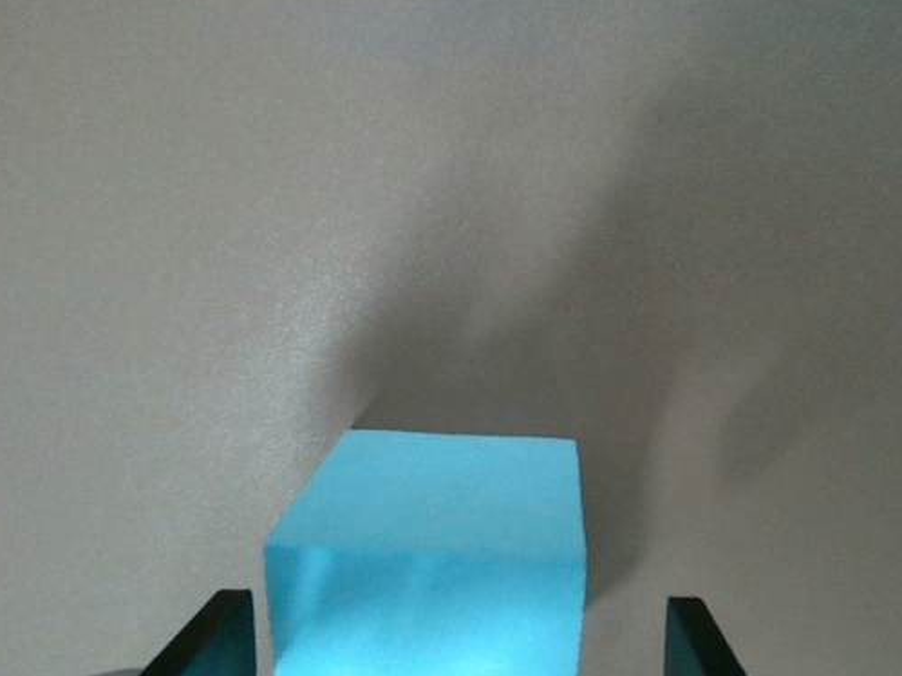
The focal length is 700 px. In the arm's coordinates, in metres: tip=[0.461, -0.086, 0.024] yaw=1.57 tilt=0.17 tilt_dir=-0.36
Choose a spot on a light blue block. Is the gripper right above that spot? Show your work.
Light blue block: pixel (427, 622)
Where the gripper would land: (460, 632)
Offset right in the picture ≈ -0.002 m
Offset up in the picture ≈ 0.020 m
Picture right, in the arm's axes = (cos(yaw), sin(yaw)) = (cos(1.57), sin(1.57)) = (0.001, 1.000)
Picture up, in the arm's axes = (-sin(yaw), cos(yaw)) = (-1.000, 0.001)
Move = offset right × picture right + offset up × picture up = -0.002 × (0.001, 1.000) + 0.020 × (-1.000, 0.001) = (-0.020, -0.002) m
Goal = tip + move = (0.461, -0.086) + (-0.020, -0.002) = (0.441, -0.088) m
Distance to move = √((-0.020)² + (-0.002)²) = 0.02010 m
Lined up (within 0.02 m)? 0.02010 ≥ 0.02, so no
